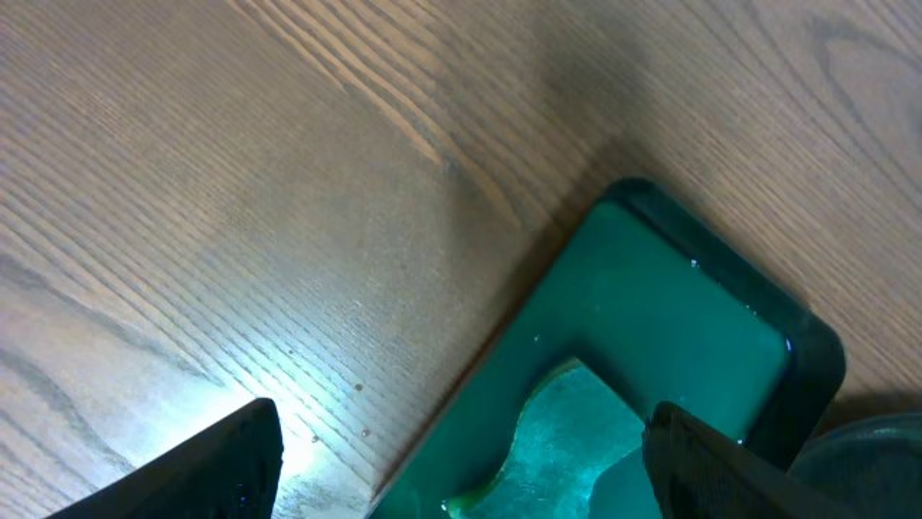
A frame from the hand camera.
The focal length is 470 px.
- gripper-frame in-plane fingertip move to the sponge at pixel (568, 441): Right by 5.9cm, down by 13.6cm
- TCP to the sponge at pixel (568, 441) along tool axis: 12.2cm
